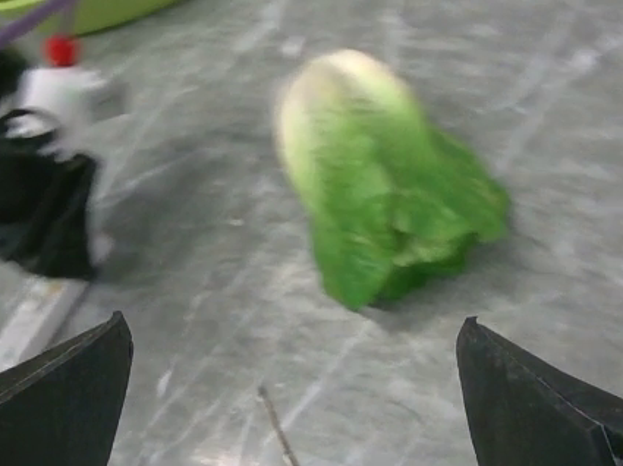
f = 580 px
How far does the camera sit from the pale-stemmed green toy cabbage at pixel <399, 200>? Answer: 32.0 cm.
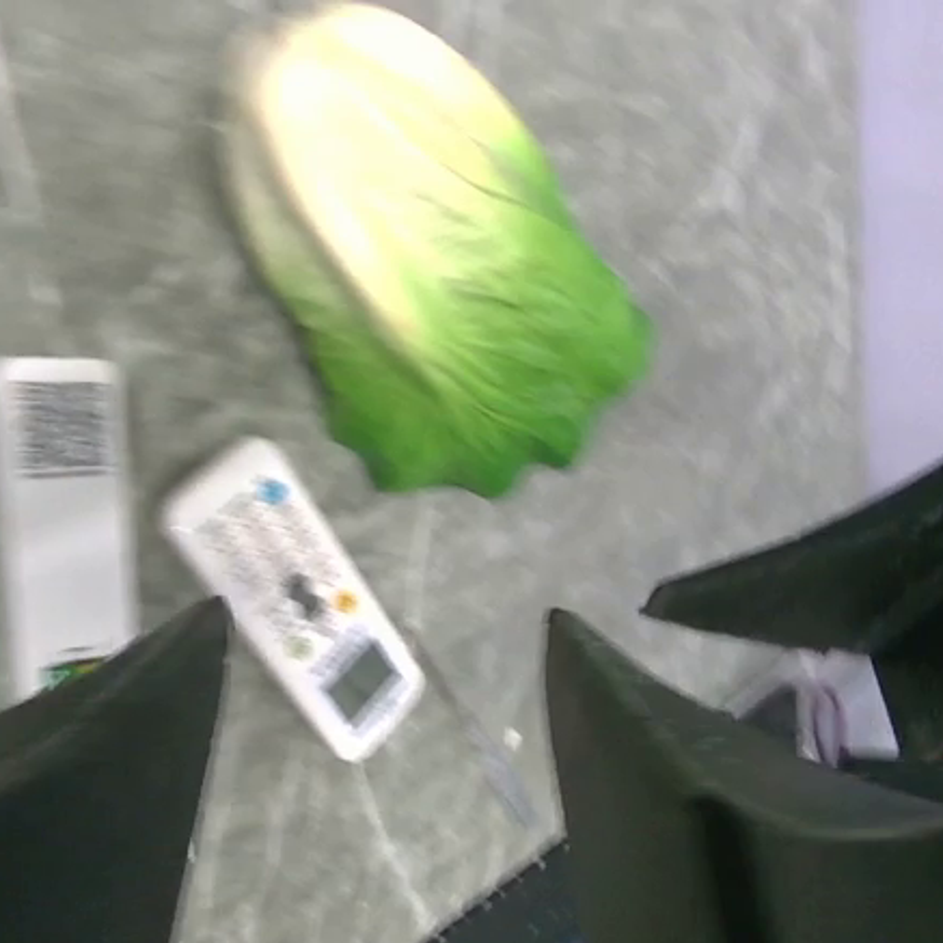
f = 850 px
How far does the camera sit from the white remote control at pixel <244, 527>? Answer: 29.0 cm.
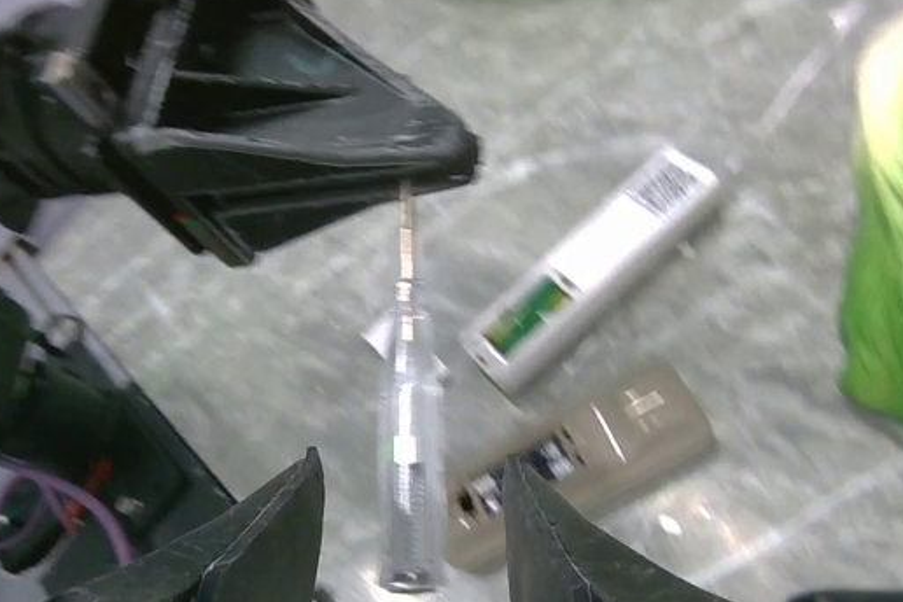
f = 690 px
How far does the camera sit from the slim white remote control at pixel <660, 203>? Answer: 34.2 cm.
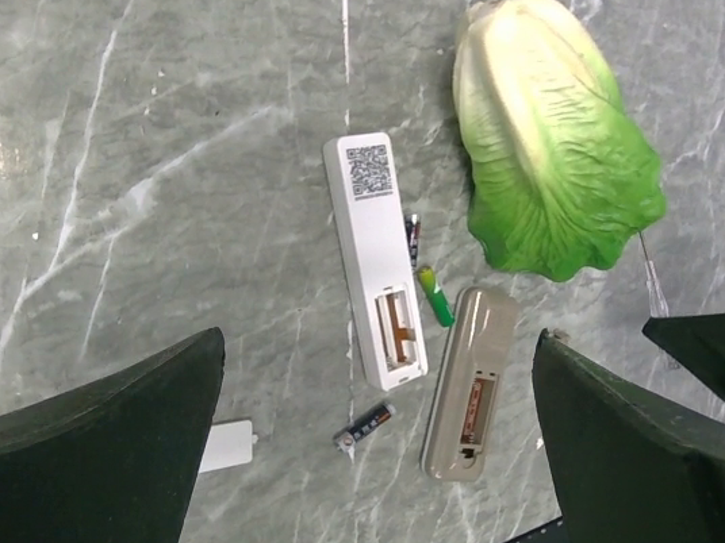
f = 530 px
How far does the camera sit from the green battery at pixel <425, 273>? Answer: 33.9 cm.
